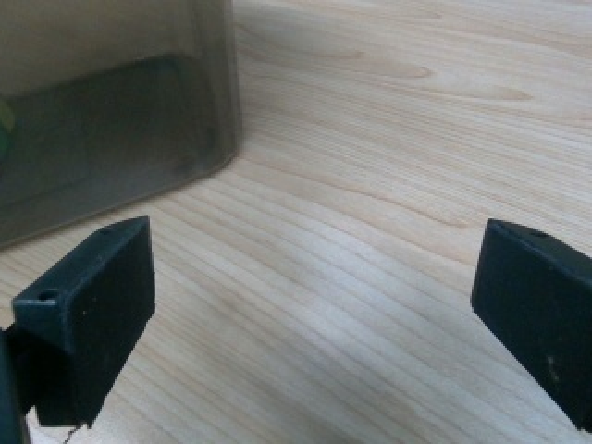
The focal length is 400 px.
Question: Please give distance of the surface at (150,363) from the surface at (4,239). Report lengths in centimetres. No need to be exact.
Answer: about 9 centimetres

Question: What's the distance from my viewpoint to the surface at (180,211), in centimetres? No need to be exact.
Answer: about 17 centimetres

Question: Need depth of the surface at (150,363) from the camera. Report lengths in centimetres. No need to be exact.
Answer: about 13 centimetres

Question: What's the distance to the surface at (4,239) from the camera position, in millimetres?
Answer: about 161 millimetres

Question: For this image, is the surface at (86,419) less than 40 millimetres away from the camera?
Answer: no

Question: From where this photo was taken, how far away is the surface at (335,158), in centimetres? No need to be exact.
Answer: about 19 centimetres

